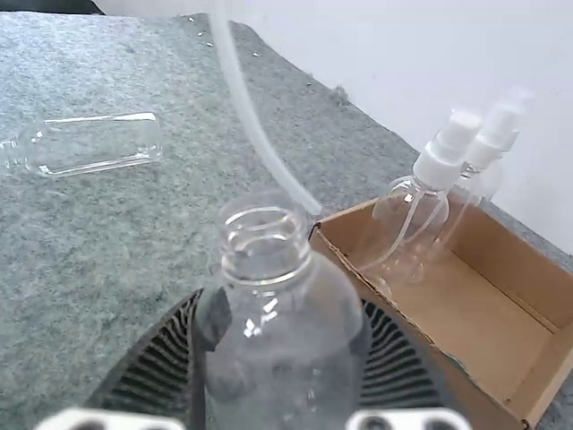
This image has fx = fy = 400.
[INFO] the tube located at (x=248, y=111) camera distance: 51 centimeters
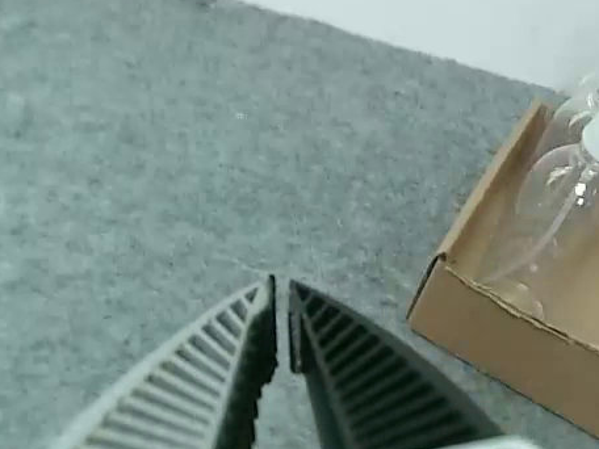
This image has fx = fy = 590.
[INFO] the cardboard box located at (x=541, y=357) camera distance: 25 centimeters
